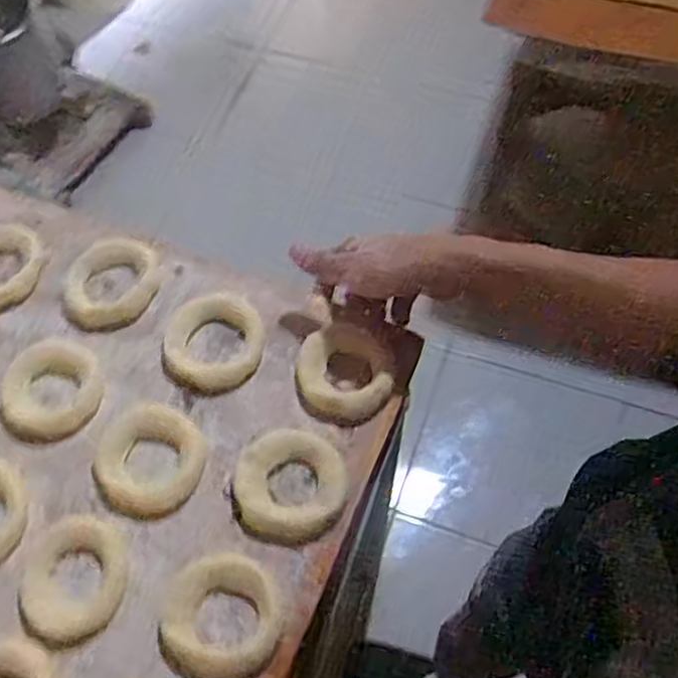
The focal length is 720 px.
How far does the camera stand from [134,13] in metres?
2.500

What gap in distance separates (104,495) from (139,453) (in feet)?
0.131

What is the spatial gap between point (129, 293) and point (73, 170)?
1521 mm

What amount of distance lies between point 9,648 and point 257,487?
197 millimetres

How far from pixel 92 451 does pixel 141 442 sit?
0.128 ft

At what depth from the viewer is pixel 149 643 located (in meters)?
0.481

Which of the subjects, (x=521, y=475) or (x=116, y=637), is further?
(x=521, y=475)

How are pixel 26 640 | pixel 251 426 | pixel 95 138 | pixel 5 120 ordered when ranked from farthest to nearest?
1. pixel 95 138
2. pixel 5 120
3. pixel 251 426
4. pixel 26 640

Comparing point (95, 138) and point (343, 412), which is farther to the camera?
point (95, 138)

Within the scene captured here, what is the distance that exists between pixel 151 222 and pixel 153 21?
831 millimetres

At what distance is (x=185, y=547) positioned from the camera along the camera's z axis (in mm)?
511

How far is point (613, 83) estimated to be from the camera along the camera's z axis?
65.5cm

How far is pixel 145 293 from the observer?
608mm

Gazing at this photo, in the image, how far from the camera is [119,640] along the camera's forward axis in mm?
484

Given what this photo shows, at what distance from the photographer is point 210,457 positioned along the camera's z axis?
21.40 inches

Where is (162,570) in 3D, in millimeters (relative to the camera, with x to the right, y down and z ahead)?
(-125, 164, 504)

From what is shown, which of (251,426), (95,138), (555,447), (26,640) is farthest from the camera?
(95,138)

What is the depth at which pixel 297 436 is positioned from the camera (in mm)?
542

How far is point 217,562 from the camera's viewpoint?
0.504 m

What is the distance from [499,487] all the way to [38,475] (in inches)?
50.55

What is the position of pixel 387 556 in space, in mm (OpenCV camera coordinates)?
(102, 456, 1503)

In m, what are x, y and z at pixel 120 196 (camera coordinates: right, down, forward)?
(-0.645, -0.419, 2.102)
